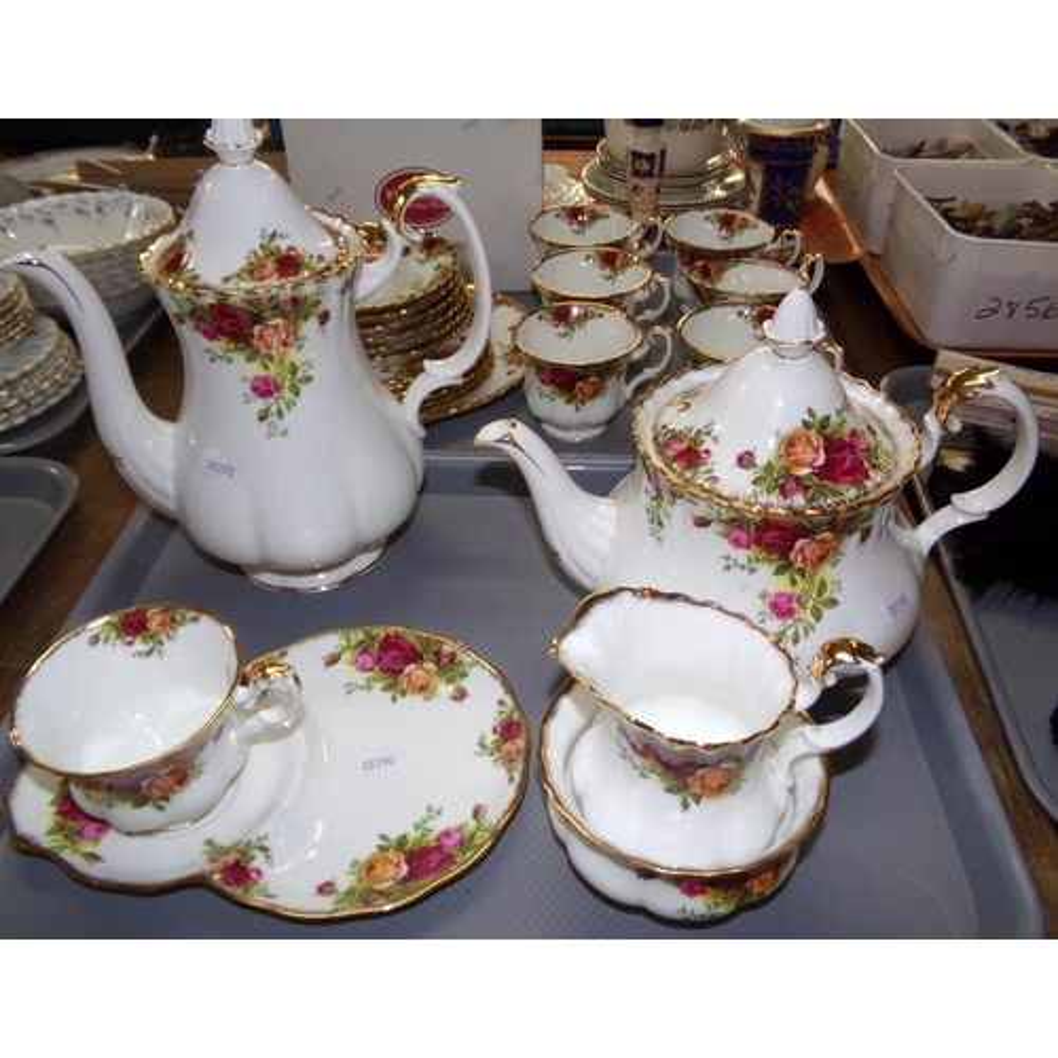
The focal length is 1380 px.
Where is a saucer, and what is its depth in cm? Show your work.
Pixel: (326, 788)
Edge pixels: (17, 847), (525, 728)
Size in pixels = sqrt((525 - 17)**2 + (847 - 728)**2) = 522 px
Actual size ~ 24.1 cm
Depth = focal length * actual size / size in pixels = 1380 * 24.1 / 522 = 63.7 cm
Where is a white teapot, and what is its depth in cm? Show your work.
Pixel: (773, 494)
Edge pixels: (536, 502), (1027, 477)
Size in pixels = sqrt((1027 - 536)**2 + (502 - 477)**2) = 492 px
Actual size ~ 21.9 cm
Depth = focal length * actual size / size in pixels = 1380 * 21.9 / 492 = 61.4 cm
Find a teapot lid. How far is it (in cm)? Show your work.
Pixel: (775, 424)
Edge pixels: (657, 417), (887, 432)
Size in pixels = sqrt((887 - 657)**2 + (432 - 417)**2) = 230 px
Actual size ~ 10.2 cm
Depth = focal length * actual size / size in pixels = 1380 * 10.2 / 230 = 61.2 cm
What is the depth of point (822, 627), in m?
0.621
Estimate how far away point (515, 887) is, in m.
0.619
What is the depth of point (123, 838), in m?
0.614
